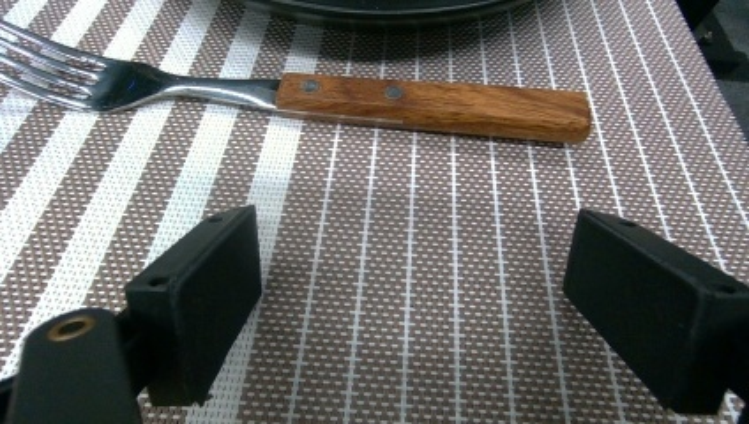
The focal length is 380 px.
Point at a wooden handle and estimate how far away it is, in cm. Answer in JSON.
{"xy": [495, 110], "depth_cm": 11.7}
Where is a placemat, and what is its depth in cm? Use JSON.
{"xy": [414, 325], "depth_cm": 9.8}
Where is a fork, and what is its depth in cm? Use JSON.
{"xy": [73, 78], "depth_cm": 13.0}
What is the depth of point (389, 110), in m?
0.120
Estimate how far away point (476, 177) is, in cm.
12.0
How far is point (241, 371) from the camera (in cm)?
9.1
